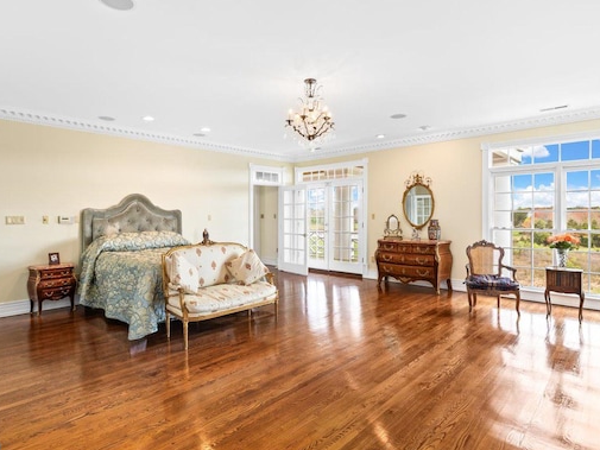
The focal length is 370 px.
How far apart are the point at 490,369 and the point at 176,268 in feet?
10.3

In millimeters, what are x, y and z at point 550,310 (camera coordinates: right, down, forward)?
(3321, 1130, 4994)

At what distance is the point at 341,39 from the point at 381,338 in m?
2.91

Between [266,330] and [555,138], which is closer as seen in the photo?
[266,330]

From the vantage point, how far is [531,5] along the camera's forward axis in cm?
253

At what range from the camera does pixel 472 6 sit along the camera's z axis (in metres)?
2.53

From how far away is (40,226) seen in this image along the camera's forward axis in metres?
5.23

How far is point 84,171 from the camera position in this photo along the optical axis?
5610 mm

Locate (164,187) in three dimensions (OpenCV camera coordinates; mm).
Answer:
(-2368, -668, 6494)

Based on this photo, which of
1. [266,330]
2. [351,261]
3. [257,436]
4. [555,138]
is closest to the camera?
[257,436]

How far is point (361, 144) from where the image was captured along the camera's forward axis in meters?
7.26

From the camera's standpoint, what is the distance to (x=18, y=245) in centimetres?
505

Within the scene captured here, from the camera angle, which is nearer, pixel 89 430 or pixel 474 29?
pixel 89 430

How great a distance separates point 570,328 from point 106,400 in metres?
4.74

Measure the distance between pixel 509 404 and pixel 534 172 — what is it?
4.16 metres

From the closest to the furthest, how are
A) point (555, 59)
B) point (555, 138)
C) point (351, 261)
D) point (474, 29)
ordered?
point (474, 29), point (555, 59), point (555, 138), point (351, 261)

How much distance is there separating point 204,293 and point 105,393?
1.52 metres

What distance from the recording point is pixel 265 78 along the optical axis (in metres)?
3.83

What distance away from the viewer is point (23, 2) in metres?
2.45

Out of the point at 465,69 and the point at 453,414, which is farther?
the point at 465,69

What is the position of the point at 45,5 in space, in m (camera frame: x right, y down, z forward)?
(-1.71, -1.48, 2.47)

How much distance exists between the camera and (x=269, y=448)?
2168 mm

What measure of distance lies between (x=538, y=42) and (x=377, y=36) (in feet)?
4.49
